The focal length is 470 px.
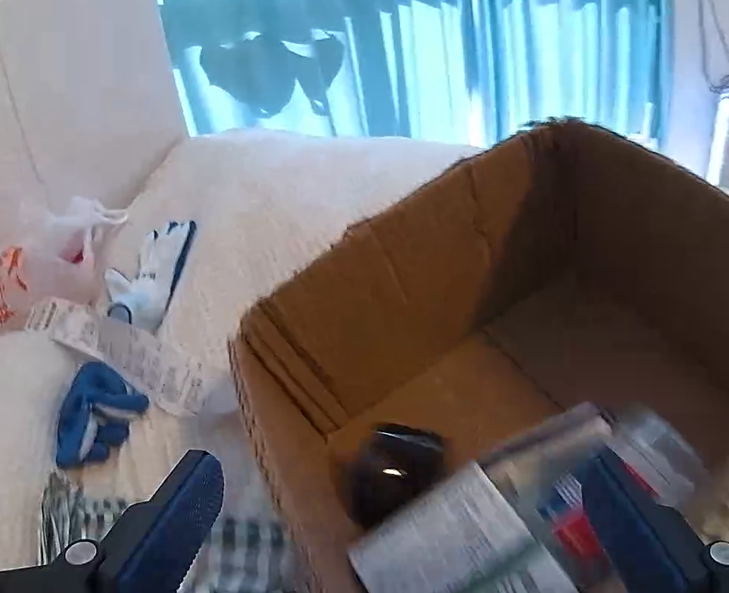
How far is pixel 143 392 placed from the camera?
37.3cm

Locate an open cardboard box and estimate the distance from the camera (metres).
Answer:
(359,293), 0.283 metres

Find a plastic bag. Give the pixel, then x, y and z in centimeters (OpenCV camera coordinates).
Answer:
(35, 266), at (-42.1, -4.5, 48.4)

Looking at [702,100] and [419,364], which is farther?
[702,100]

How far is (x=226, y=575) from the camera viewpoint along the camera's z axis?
0.26m

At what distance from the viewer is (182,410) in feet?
1.17

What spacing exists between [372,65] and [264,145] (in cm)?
80.4

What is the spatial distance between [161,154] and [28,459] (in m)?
0.65

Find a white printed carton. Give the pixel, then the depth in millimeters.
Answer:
(464, 573), 164 millimeters

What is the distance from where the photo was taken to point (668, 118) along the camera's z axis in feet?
5.03

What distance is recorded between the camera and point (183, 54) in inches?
32.96

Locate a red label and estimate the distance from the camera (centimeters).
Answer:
(577, 536), 16.8 centimeters

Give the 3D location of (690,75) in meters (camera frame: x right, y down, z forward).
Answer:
(1.281, -0.924, 1.370)

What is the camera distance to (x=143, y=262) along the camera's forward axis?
0.54 metres

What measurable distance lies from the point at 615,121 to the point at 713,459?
77.63 inches

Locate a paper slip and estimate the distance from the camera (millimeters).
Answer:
(133, 356), 403 millimeters

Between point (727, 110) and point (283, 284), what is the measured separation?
1.68m

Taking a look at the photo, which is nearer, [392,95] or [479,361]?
[479,361]

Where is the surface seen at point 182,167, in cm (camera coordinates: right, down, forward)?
(-30.4, -21.5, 71.2)

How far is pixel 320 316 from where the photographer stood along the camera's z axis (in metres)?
0.28

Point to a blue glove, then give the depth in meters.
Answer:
(92, 413), 0.363 meters

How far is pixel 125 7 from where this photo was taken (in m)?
0.62

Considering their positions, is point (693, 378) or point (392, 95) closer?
point (693, 378)
